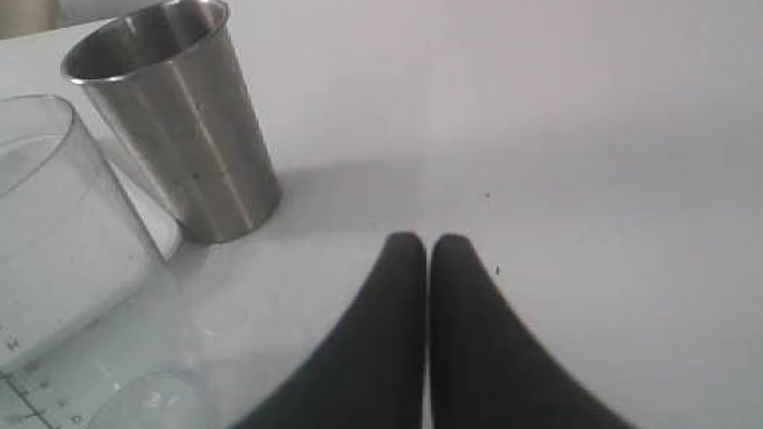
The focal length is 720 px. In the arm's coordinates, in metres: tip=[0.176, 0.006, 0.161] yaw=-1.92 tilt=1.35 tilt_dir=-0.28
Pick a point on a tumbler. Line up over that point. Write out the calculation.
Tumbler: pixel (184, 124)
Spot straight below the gripper: below the image
Offset right in the image ~ -0.161 m
Offset up in the image ~ 0.253 m
Image right, in the arm's axes = (cos(yaw), sin(yaw)) = (cos(-1.92), sin(-1.92)) = (-0.342, -0.940)
Image up, in the arm's axes = (-sin(yaw), cos(yaw)) = (0.940, -0.342)
Move = offset right * image right + offset up * image up = -0.161 * (-0.342, -0.940) + 0.253 * (0.940, -0.342) = (0.293, 0.065) m
New position = tip + move = (0.176, 0.006) + (0.293, 0.065) = (0.469, 0.071) m
Distance to move = sqrt(0.293**2 + 0.065**2) = 0.300 m
Lined up before moving (within 0.02 m)? 0.300 >= 0.02, so no
